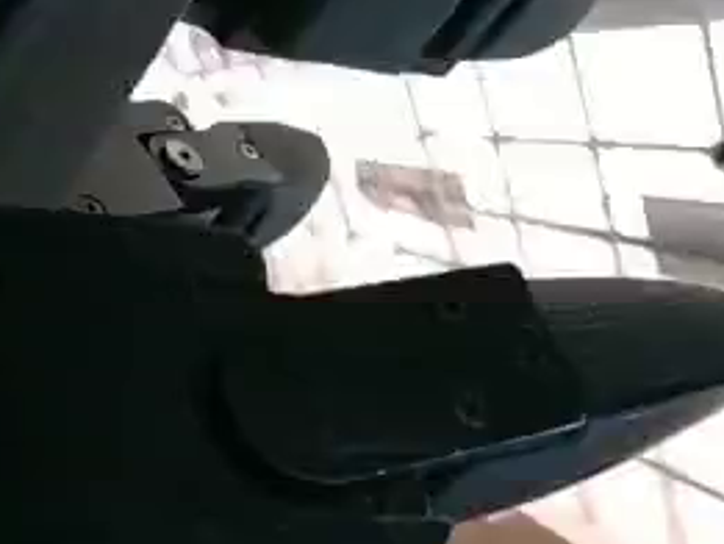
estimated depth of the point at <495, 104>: 373 cm
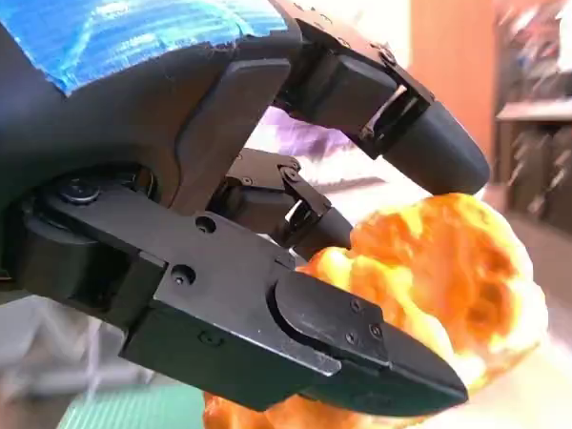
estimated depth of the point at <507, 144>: 290 cm
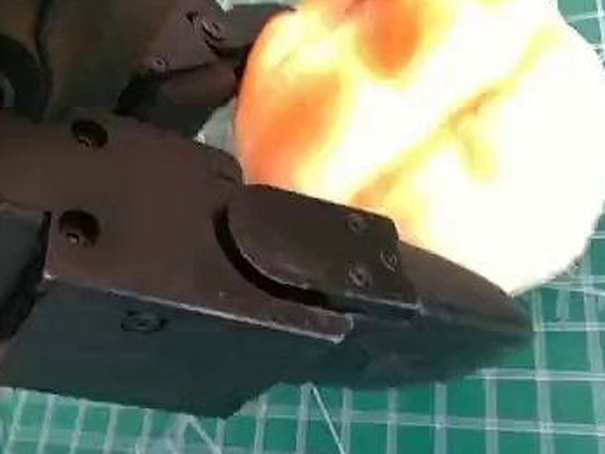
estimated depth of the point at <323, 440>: 15 cm
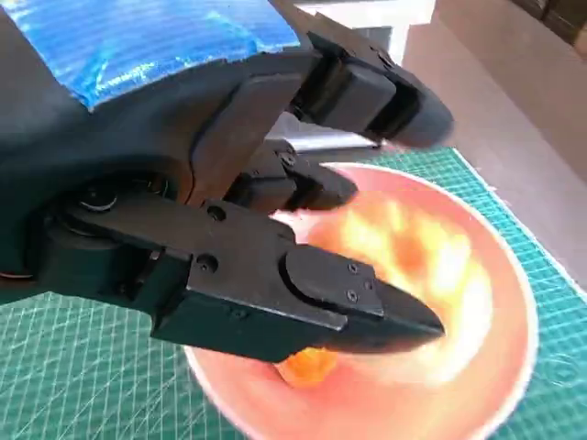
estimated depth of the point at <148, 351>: 27 cm
